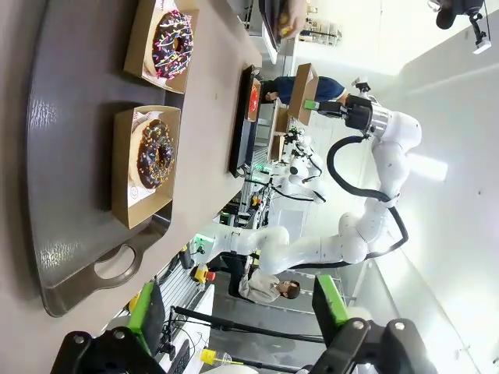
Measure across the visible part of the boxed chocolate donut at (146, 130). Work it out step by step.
Real size ~ 15.4 cm
Edge pixels: (138, 224), (148, 105)
Size in the image = sqrt((148 - 138)**2 + (224 - 105)**2) = 119 px
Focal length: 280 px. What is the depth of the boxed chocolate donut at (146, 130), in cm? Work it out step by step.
Distance from the camera = focal length * real size / size in the image = 280 * 15.4 / 119 = 36.2 cm
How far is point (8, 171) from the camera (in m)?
0.17
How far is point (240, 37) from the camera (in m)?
0.78
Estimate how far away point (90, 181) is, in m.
0.29
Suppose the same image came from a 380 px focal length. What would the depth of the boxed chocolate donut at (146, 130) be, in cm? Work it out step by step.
Distance from the camera = focal length * real size / size in the image = 380 * 15.4 / 119 = 49.2 cm
